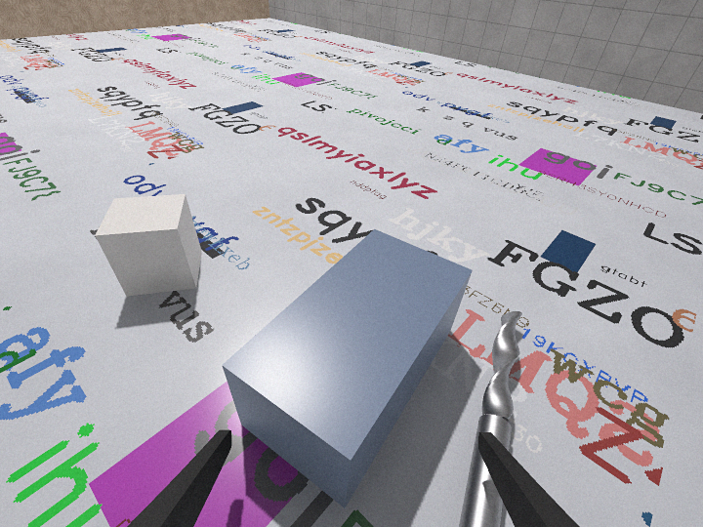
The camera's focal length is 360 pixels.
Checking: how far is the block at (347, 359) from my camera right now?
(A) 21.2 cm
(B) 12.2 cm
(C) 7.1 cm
(B)
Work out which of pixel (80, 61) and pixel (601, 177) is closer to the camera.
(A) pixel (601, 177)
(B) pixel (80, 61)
(A)
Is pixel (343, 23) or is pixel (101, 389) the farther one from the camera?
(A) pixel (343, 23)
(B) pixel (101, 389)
(A)
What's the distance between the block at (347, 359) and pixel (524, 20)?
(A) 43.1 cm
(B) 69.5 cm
(B)
